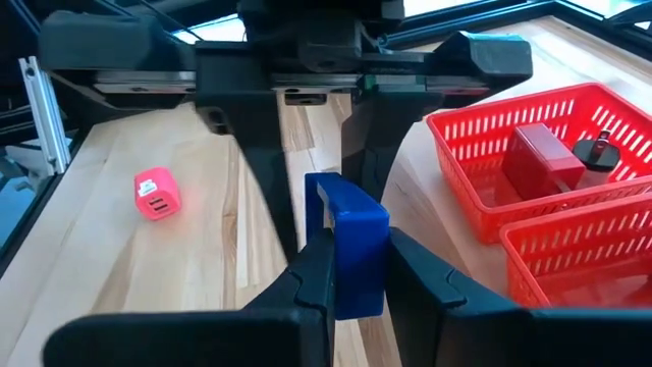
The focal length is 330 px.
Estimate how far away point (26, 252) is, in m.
0.325
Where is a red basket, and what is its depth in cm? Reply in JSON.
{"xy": [578, 110], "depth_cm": 29.1}
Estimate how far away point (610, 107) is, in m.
0.268
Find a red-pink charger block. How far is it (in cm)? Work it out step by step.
Position in the image: (155, 184)
Endpoints: (146, 170), (165, 216)
Size in the image = sqrt((165 - 146)**2 + (216 - 170)**2) = 50 px
Actual size ~ 5.0 cm
Depth = focal length * actual size / size in the image = 330 * 5.0 / 50 = 33.0 cm
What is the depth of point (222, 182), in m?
0.354
